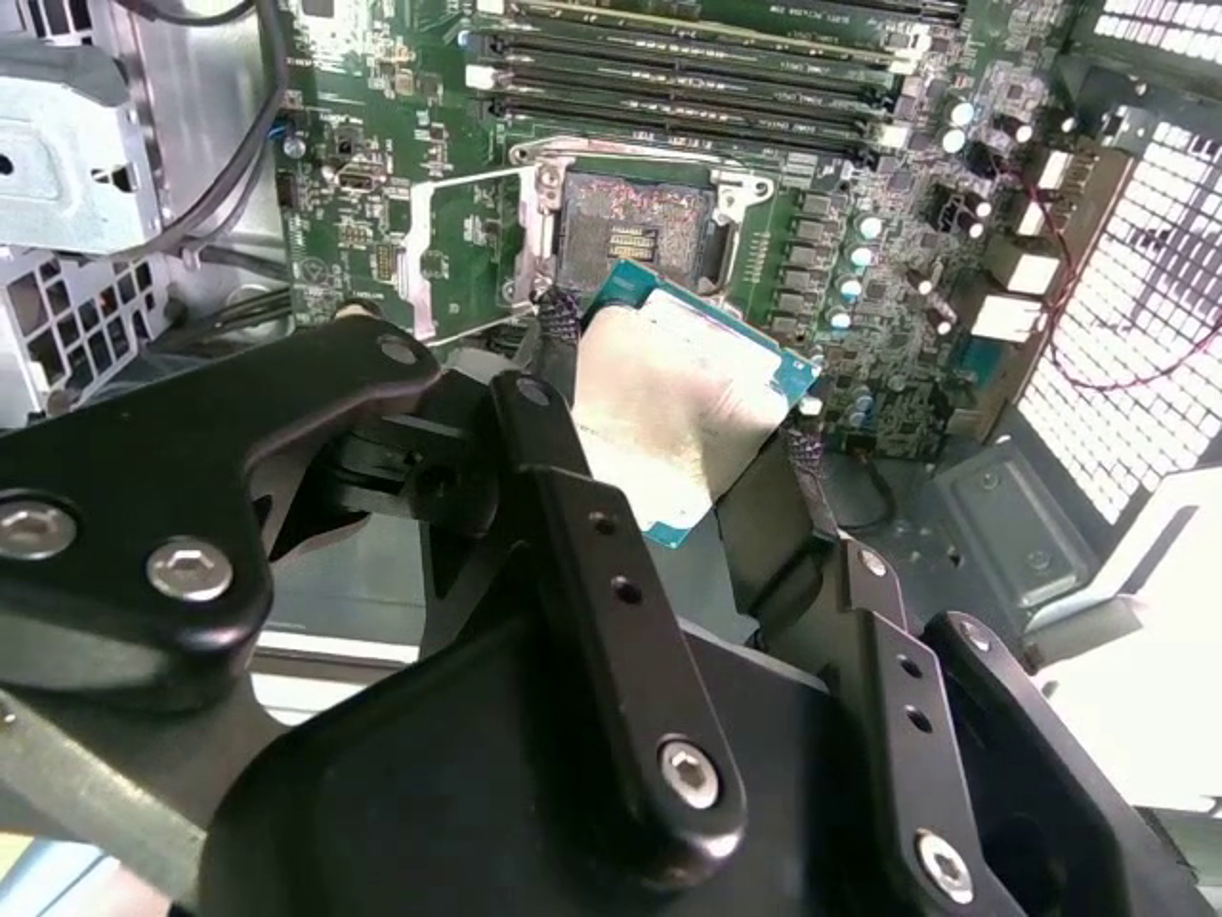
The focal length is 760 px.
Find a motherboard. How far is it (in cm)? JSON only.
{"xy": [808, 161], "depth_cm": 28.8}
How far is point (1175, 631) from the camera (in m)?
0.23
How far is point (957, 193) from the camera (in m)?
0.29
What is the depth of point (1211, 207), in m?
0.22
